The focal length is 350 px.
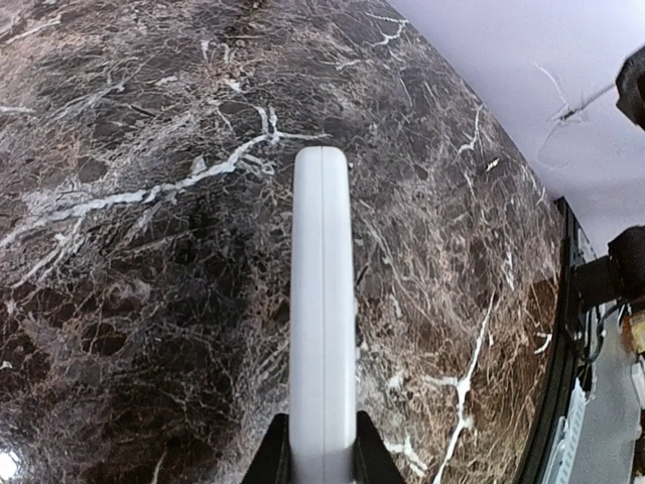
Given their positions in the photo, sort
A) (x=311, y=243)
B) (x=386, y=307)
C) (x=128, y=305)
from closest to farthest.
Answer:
(x=311, y=243), (x=128, y=305), (x=386, y=307)

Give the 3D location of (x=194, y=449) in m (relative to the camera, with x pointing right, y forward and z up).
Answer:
(-0.052, 0.126, -0.089)

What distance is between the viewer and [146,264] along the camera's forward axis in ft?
0.484

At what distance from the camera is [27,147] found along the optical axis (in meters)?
0.132

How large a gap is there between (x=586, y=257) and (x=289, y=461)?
0.611 m

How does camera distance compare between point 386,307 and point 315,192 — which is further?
point 386,307

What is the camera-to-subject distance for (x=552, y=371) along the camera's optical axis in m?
0.293

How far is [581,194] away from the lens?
498mm

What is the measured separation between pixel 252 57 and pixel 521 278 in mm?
329

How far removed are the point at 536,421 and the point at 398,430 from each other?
7.32 inches

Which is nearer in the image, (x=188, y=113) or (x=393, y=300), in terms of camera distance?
(x=188, y=113)

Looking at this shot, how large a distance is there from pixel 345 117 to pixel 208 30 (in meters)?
0.130

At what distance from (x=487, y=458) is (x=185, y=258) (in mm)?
253

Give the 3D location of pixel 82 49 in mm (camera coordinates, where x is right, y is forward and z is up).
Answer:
(-150, 165, 125)

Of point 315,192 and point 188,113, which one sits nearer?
point 315,192

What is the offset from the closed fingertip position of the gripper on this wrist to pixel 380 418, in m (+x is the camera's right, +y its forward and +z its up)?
(0.035, 0.085, -0.046)

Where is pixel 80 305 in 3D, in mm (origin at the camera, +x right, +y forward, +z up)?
(-101, 125, -27)

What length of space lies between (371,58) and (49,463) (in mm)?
405

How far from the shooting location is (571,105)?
0.431m

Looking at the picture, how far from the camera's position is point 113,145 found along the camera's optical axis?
158mm

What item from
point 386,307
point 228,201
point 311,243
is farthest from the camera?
point 386,307

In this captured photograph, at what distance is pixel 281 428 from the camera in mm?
81

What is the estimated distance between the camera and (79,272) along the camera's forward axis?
13.0 centimetres

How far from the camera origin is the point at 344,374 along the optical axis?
0.078 m

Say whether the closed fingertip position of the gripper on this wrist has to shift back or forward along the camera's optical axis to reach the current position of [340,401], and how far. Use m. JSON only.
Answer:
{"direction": "back", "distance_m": 0.017}

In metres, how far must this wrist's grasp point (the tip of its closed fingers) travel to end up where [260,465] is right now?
0.032

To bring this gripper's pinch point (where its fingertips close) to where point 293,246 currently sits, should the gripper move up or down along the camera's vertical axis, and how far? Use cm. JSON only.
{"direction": "up", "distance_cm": 5.3}
